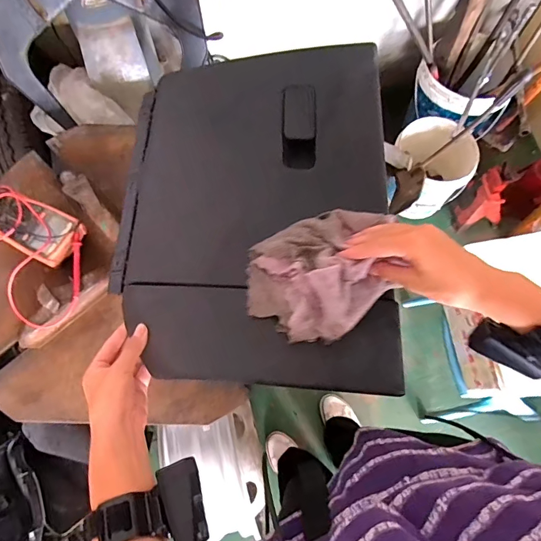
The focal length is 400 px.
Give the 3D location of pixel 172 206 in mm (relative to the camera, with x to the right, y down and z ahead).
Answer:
(-130, -85, 527)

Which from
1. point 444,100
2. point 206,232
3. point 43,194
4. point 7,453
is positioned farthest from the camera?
point 444,100

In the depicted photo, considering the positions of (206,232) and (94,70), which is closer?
(206,232)

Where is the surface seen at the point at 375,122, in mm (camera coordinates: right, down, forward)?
(130, -184, 494)

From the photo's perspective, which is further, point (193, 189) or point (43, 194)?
point (43, 194)

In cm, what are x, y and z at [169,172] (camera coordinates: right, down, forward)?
(-13.8, -13.4, 54.5)

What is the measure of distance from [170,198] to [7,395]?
40.0cm

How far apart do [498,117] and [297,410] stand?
121.2 cm

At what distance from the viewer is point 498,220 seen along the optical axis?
4.485 feet

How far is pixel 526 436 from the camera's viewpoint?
1.15 m

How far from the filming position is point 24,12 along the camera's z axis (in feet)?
2.42

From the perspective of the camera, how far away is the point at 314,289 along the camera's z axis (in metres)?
0.41

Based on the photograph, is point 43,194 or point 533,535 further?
point 43,194

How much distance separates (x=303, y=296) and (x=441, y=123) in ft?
3.70

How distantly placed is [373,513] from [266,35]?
1354 mm

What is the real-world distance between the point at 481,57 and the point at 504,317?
1.30m

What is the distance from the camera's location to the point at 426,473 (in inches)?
14.39

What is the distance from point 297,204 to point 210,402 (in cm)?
33.6

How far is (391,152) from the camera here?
1202 mm

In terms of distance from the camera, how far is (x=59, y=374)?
2.055 ft

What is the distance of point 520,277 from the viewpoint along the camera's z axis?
0.36 metres

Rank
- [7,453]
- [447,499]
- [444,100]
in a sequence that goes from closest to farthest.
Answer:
[447,499] → [7,453] → [444,100]

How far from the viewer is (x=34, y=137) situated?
0.92 metres
